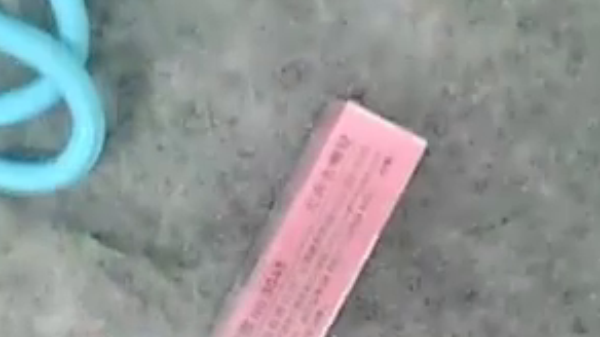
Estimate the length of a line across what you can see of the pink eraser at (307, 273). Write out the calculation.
Physical size: about 1.7 cm
Opposite edges: (260, 250), (348, 294)
Apparent size = sqrt((348 - 260)^2 + (294 - 250)^2) = 98 px
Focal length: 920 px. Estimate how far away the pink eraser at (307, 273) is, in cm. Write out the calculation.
Depth = focal length * physical size / apparent size = 920 * 1.7 / 98 = 16.0 cm
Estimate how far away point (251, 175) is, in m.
0.17
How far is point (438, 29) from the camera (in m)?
0.16
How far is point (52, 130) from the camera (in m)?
0.17
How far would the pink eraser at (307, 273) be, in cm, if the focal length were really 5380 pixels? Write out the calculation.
Depth = focal length * physical size / apparent size = 5380 * 1.7 / 98 = 93.3 cm
